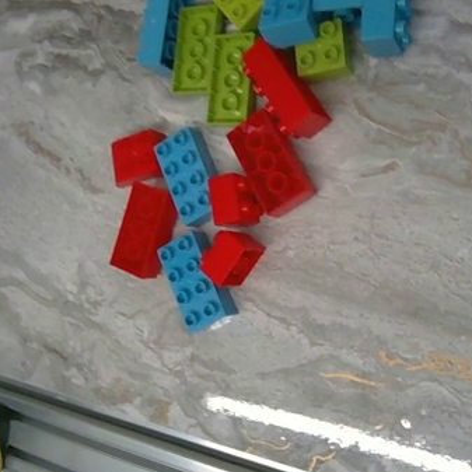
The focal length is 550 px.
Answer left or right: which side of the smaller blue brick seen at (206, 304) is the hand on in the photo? Right.
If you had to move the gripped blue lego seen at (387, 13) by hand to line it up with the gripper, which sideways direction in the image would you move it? Left.
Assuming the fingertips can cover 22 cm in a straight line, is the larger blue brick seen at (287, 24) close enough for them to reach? No.
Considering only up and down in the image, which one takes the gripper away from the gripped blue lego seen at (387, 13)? Down.
